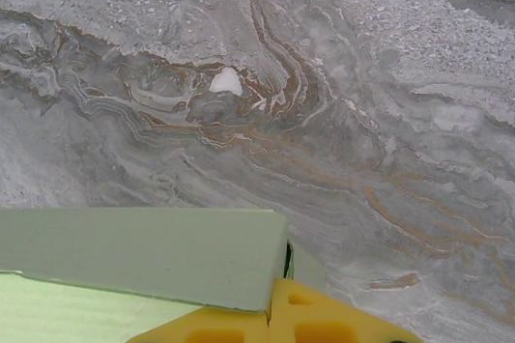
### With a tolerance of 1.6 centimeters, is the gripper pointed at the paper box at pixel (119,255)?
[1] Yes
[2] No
[2]

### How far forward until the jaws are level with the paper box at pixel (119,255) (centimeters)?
0.7 centimeters.

